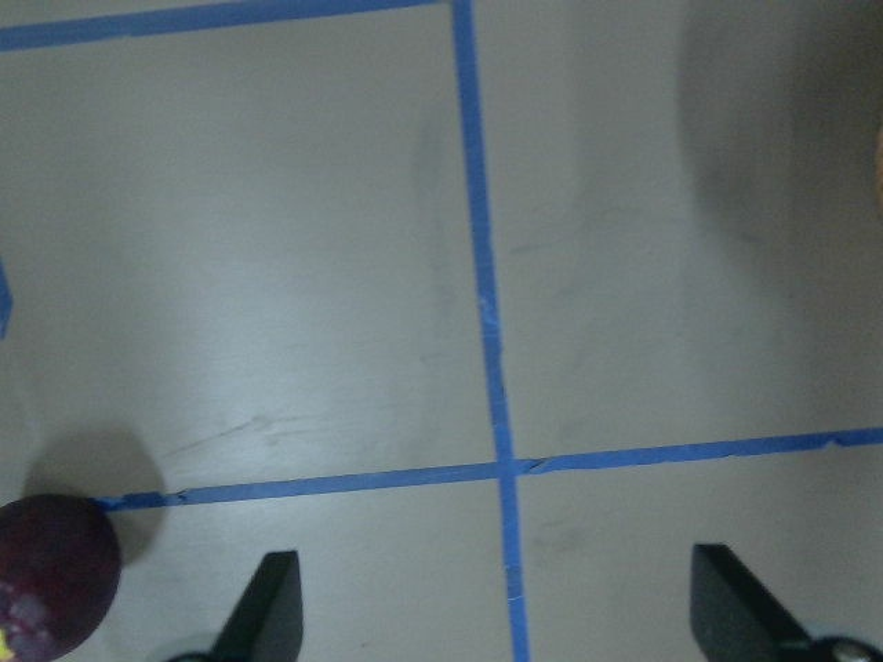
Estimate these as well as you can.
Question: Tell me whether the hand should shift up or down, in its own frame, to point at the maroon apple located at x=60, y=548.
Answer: down

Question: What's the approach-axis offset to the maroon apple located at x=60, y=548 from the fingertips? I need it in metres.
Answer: 0.145

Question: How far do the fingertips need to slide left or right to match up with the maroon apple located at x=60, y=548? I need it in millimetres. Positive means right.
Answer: -200

